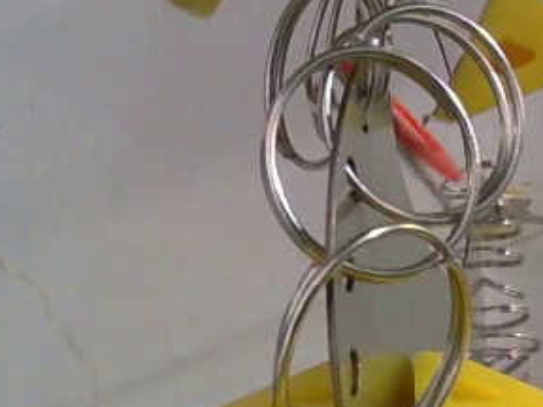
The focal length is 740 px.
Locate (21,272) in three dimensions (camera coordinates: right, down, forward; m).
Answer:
(-0.117, 0.032, 0.381)

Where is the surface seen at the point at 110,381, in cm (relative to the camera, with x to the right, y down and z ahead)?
(-6.7, 7.5, 34.0)

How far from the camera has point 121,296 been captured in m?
0.35

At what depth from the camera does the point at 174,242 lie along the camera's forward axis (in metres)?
0.35

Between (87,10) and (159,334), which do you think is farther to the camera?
(87,10)

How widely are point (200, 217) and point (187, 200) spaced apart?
12 mm

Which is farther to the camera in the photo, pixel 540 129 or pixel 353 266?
pixel 540 129

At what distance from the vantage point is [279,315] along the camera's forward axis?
31.5cm

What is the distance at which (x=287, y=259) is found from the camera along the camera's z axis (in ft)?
1.05

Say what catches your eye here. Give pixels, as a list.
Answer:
- keyring [379,176]
- wire coil [508,298]

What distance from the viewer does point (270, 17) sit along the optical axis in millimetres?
366

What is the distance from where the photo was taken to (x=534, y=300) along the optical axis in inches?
10.65

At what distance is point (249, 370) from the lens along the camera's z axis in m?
0.31

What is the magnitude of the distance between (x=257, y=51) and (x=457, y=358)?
11.87 inches

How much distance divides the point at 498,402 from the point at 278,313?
0.789 ft

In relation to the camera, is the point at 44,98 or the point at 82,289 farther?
the point at 44,98

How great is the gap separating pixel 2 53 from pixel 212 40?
0.446 ft

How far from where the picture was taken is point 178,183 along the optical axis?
0.36 metres
